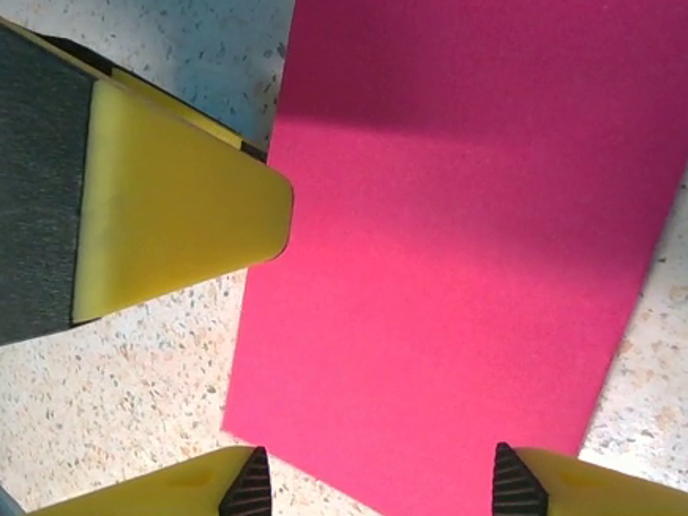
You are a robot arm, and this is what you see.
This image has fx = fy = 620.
Camera distance of the flat paper @ (x=497, y=133)?
0.145 metres
Which one is closer up, the spot at (x=412, y=92) or the spot at (x=235, y=74)?
The spot at (x=412, y=92)
The spot at (x=302, y=415) or the spot at (x=485, y=362), which one's closer?
The spot at (x=485, y=362)
How far into the scene is the spot at (x=496, y=362), counting from the camera?
0.153 metres
